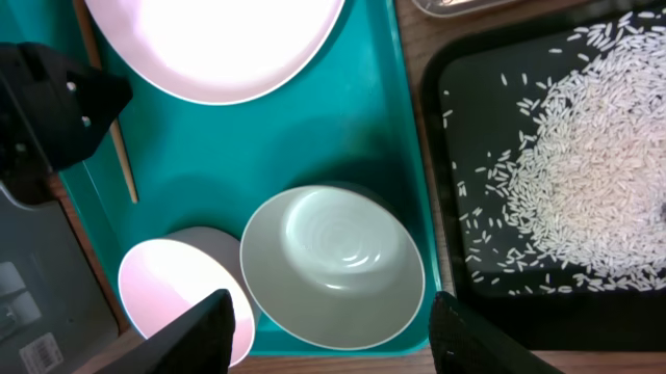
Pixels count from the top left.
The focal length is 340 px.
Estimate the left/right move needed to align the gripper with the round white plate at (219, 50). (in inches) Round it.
3 in left
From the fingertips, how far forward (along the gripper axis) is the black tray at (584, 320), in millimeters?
98 mm
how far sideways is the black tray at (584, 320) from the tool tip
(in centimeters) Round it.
17 cm right
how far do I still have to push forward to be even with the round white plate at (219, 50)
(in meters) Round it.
0.17 m
